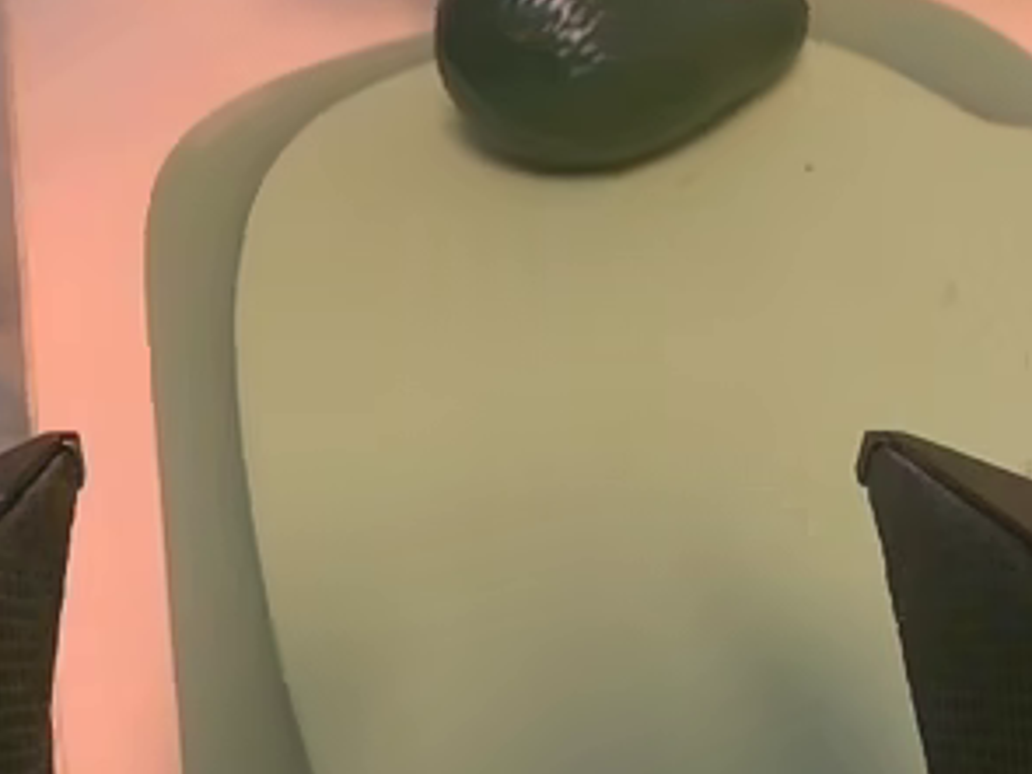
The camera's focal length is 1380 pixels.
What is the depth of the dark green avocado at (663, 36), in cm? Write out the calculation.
Actual span ≈ 8.5 cm
Edges: (435, 36), (806, 36)
Span in pixels = 806 - 435 = 371 px
Distance = focal length · actual span / span in pixels = 1380 · 8.5 / 371 = 31.6 cm
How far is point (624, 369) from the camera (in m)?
0.268
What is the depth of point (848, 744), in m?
0.203
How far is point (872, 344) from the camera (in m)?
0.262
